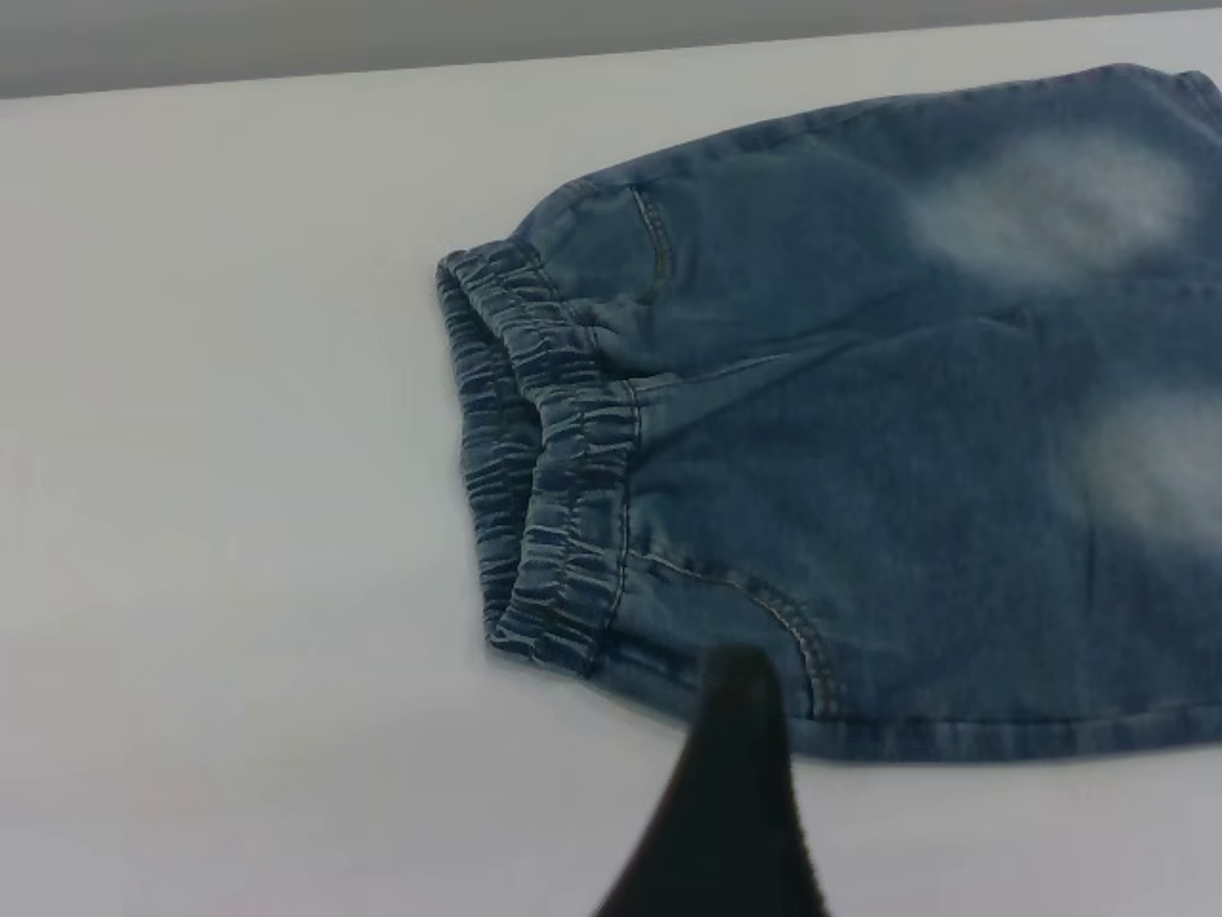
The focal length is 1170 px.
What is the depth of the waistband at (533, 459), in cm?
52.0
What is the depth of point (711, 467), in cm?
50.7
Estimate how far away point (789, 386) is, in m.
0.536
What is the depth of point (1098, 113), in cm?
67.2
